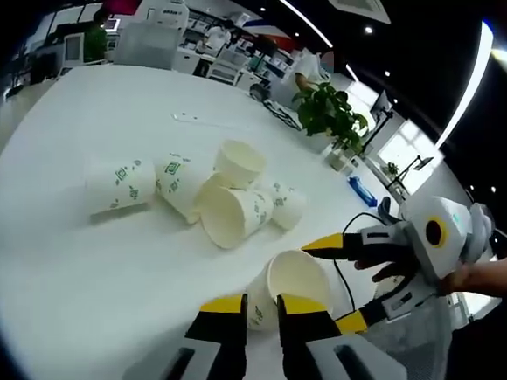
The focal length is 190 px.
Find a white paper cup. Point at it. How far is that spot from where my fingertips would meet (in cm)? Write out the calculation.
Where the fingertips would meet: pixel (257, 279), depth: about 12.4 cm
White paper cup: pixel (238, 163), depth: about 22.5 cm
Ahead = object depth - fingertip depth = 22.5 - 12.4 = 10.1 cm
Right of the fingertips: about -2.6 cm
Down from the fingertips: about -10.6 cm
Distance = sqrt(ahead^2 + right^2 + down^2) = sqrt(10.1^2 + (-2.6)^2 + (-10.6)^2) = 14.9 cm
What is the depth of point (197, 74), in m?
2.202
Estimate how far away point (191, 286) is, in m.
0.179
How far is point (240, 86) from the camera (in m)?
2.631
